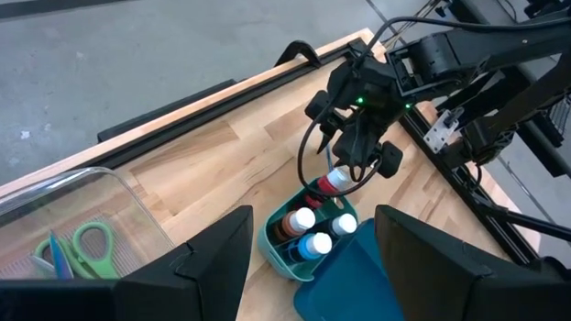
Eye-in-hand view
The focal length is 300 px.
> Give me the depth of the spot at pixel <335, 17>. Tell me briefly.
The depth is 95.7 inches.
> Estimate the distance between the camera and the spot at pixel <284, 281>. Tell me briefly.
17.3 inches, roughly.
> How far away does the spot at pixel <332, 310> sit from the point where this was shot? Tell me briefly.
Roughly 17.8 inches from the viewpoint.
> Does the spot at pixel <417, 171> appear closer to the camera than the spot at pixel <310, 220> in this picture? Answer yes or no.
no
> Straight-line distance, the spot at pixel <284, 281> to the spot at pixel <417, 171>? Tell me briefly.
That's roughly 16.8 inches.
